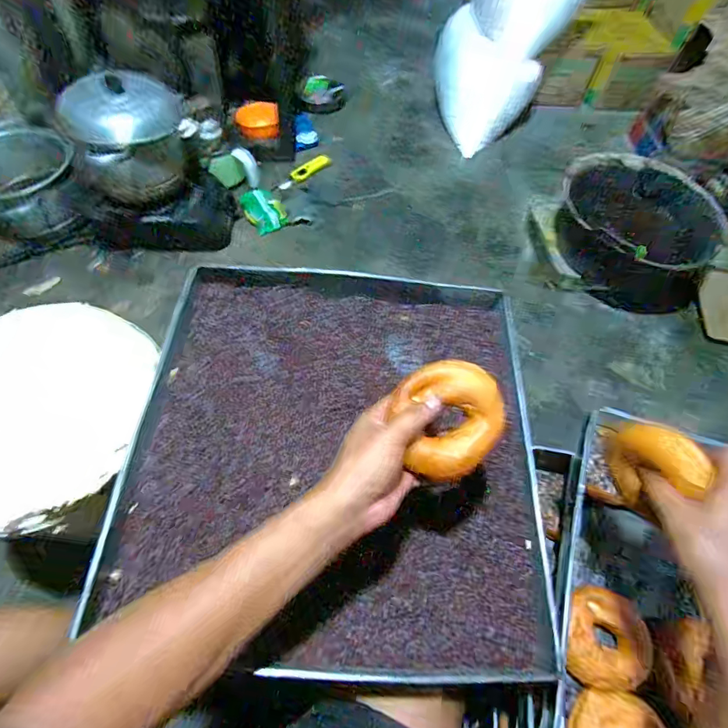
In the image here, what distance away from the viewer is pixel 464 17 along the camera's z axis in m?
1.73

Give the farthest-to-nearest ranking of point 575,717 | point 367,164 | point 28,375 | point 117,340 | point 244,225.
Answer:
point 367,164, point 244,225, point 117,340, point 28,375, point 575,717

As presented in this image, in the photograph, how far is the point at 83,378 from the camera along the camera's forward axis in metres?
0.70

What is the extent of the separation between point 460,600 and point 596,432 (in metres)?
0.27

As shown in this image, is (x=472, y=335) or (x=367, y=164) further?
(x=367, y=164)

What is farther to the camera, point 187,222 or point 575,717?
point 187,222

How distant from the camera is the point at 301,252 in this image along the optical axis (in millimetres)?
1355

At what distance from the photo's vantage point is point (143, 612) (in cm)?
30.6

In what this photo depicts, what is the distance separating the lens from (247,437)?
532 mm

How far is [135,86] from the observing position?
957 millimetres

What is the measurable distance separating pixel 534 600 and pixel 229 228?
3.995ft

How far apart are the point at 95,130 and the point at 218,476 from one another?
2.707 feet

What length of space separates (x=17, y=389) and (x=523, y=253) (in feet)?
4.25

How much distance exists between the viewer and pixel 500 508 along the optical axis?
1.632 ft

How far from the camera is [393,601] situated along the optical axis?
453 mm

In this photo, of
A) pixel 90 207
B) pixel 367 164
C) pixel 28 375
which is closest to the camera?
pixel 28 375

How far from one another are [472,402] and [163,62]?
126.2 cm

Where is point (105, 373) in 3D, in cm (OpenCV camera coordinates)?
(-44.2, 1.5, 73.9)

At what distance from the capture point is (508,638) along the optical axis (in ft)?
1.45

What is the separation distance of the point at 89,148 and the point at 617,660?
121.2cm

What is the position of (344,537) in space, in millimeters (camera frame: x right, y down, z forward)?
(-15, 135, 336)

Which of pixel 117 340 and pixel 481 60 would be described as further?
pixel 481 60

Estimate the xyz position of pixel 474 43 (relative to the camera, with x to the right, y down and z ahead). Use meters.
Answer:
(0.448, -1.298, 1.757)
